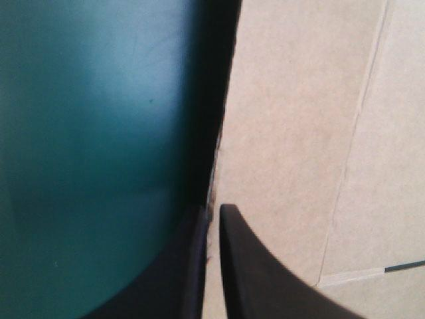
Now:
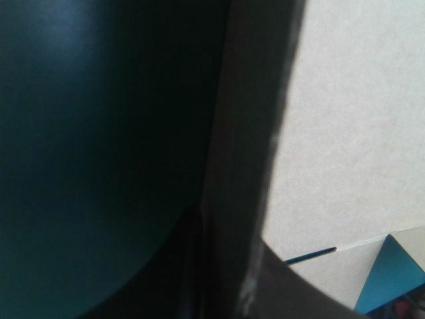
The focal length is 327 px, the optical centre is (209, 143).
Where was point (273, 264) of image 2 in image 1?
on the gripper
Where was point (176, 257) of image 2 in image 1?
on the gripper
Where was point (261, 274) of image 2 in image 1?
on the gripper
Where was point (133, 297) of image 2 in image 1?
on the gripper
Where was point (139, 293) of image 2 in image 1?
on the gripper
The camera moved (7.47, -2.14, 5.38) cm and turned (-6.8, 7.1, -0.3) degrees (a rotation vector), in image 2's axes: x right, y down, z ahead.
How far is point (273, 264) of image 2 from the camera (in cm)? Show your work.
In image 1: it moves with the camera, so can't triangulate
Depth by eye ≈ 7.9 cm
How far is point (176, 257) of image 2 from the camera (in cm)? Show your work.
In image 1: it moves with the camera, so can't triangulate
Depth by eye ≈ 8.2 cm
